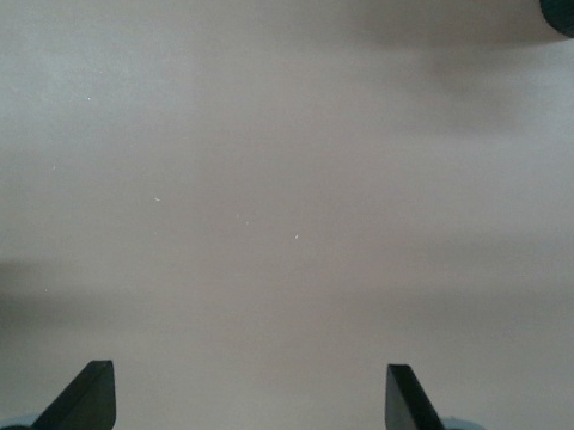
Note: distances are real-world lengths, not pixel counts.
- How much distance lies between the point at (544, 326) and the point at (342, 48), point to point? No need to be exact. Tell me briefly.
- Estimated: 0.44 m.
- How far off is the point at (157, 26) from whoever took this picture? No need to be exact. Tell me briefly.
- Estimated at 0.53 m.
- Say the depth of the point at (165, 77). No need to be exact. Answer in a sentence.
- I'd estimate 0.54 m.
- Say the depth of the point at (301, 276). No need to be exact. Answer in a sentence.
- It's about 0.59 m away.
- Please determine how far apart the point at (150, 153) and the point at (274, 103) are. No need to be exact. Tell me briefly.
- Estimated: 0.16 m.
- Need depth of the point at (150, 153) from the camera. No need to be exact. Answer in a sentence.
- Its depth is about 0.56 m.
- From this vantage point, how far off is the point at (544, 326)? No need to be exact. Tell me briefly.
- About 0.60 m from the camera.
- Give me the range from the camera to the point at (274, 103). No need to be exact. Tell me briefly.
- About 0.55 m.
